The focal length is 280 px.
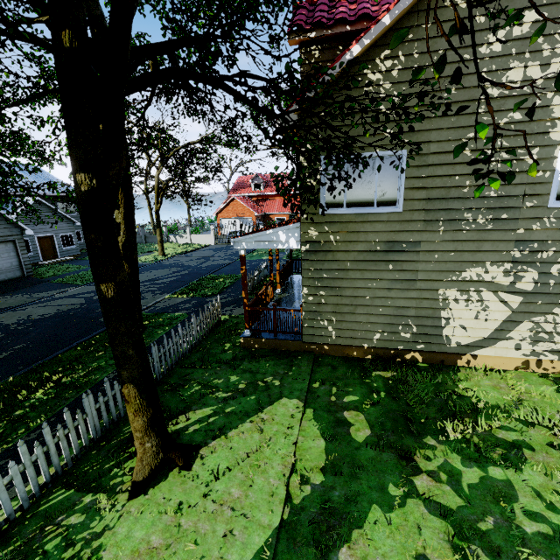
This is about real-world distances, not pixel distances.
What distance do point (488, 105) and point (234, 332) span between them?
365 inches

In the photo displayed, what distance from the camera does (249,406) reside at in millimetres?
6301

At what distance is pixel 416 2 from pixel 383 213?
421cm

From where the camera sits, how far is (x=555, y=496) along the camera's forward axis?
421cm

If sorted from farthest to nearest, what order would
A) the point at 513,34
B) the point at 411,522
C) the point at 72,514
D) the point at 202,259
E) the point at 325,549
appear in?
the point at 202,259, the point at 513,34, the point at 72,514, the point at 411,522, the point at 325,549

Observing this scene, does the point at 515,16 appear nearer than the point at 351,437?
Yes

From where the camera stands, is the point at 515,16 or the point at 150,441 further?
the point at 150,441

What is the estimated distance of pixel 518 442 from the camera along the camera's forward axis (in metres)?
5.16

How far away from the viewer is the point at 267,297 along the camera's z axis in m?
11.1

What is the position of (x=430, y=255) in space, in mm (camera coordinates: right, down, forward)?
(3763, -622, 6980)

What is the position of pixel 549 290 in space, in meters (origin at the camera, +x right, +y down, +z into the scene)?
(6.35, 0.26, 6.61)

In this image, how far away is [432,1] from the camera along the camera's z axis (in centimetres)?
571

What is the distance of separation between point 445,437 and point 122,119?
7.18m

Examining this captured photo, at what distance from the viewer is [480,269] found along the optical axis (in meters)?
6.82

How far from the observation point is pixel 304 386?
6.89m

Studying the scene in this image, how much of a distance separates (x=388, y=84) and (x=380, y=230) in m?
3.23

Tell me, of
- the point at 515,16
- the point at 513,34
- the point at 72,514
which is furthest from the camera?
the point at 513,34

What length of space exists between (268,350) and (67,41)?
7.66 metres

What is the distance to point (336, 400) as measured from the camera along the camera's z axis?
253 inches

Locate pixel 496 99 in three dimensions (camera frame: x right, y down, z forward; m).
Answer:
(4.57, -3.81, 5.91)

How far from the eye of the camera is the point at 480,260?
676cm

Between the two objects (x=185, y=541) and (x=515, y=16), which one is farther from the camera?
(x=185, y=541)

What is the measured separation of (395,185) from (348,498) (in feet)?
21.0
